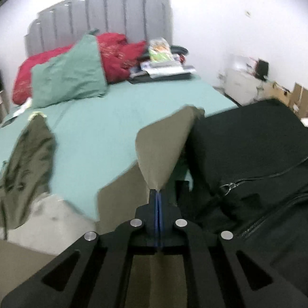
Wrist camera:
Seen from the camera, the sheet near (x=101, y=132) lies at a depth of 15.5 in.
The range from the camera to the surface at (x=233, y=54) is 46.8 in.
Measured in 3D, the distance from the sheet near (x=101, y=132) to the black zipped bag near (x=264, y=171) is 15.3 in.
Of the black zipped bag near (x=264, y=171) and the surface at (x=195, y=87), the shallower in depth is the black zipped bag near (x=264, y=171).
